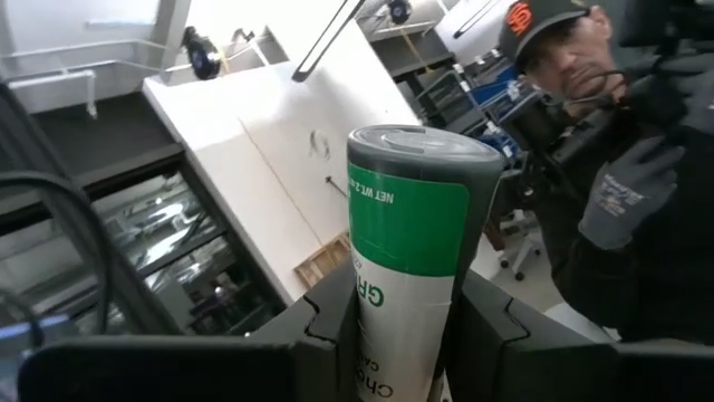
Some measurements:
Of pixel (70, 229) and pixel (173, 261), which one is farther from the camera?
Pixel (173, 261).
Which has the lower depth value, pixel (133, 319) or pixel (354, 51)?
Pixel (133, 319).
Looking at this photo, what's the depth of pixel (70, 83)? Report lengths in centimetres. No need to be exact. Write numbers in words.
Two hundred fifty-four centimetres.
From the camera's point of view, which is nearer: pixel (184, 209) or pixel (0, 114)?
Pixel (0, 114).
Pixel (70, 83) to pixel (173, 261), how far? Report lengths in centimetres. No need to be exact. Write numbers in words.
One hundred fifty-four centimetres.
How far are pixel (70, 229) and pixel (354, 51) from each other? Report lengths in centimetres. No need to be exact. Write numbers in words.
Three hundred forty centimetres.
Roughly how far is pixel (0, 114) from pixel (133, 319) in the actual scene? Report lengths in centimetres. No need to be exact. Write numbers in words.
Thirty centimetres.
